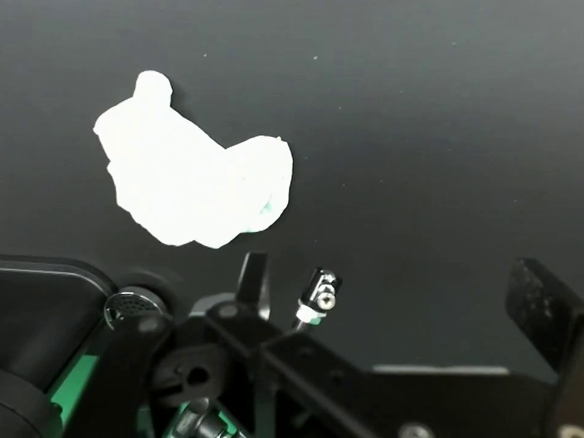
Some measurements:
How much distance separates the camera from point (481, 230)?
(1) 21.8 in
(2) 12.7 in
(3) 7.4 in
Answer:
(1) 21.8 in
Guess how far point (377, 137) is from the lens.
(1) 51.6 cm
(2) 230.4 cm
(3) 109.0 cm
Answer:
(1) 51.6 cm
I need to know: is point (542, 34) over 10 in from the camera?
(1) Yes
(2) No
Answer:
(1) Yes
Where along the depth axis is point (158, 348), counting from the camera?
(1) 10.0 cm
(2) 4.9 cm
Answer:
(1) 10.0 cm
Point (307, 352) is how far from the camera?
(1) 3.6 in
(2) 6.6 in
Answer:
(1) 3.6 in
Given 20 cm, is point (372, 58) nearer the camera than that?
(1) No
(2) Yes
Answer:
(1) No
